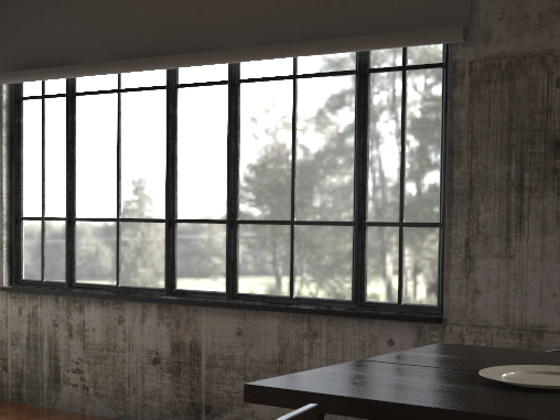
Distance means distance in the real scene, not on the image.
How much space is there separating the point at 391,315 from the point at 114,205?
9.13 ft

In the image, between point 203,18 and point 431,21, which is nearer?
point 431,21

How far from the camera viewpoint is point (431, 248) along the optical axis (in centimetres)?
637

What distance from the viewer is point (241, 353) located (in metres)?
7.14

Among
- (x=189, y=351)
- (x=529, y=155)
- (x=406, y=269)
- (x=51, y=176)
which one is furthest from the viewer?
(x=51, y=176)

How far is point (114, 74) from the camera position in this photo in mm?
8093

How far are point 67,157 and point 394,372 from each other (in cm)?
512

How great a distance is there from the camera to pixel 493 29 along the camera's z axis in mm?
6042

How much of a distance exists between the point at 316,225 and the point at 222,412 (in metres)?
1.60

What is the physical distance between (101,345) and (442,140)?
3372 mm

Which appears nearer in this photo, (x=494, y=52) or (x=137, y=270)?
(x=494, y=52)

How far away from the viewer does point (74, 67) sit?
8002mm

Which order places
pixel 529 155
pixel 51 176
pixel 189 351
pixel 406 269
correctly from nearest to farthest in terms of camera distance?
pixel 529 155
pixel 406 269
pixel 189 351
pixel 51 176

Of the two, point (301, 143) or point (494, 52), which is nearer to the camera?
point (494, 52)

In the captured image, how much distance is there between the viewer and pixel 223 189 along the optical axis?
7.41 m

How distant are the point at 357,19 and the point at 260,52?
2.47 feet

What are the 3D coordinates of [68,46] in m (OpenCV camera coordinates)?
(-1.70, -1.32, 8.20)

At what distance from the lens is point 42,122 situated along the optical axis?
8.57 metres

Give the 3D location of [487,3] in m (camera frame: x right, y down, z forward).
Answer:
(1.29, -1.28, 6.07)

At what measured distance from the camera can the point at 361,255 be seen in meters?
6.66

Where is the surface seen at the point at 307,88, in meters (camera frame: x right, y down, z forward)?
(0.19, -0.85, 6.98)

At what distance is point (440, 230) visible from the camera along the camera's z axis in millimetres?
6319

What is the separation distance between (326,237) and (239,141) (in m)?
1.05
